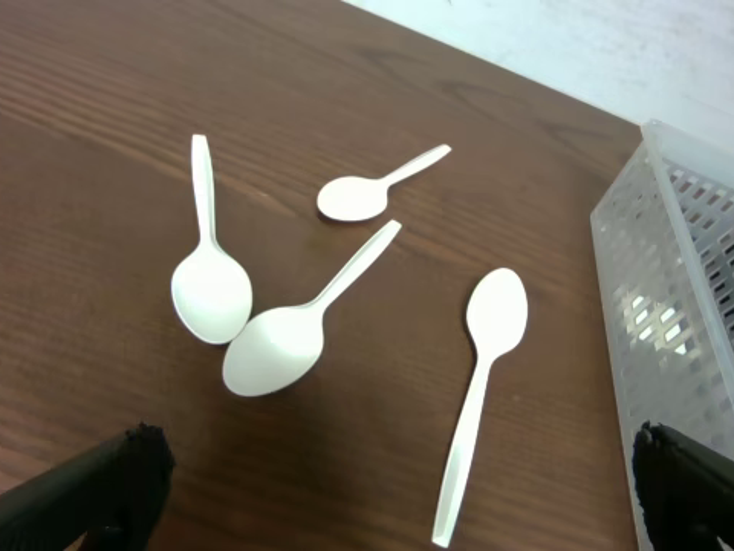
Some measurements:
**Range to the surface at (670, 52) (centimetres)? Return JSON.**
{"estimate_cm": 52.3}

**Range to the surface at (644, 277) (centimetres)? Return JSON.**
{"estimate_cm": 30.0}

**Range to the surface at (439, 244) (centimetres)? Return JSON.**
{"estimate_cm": 33.6}

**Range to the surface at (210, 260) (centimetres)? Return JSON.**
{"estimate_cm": 26.1}

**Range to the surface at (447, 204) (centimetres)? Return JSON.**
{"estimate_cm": 36.7}

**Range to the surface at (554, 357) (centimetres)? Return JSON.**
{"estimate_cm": 30.2}

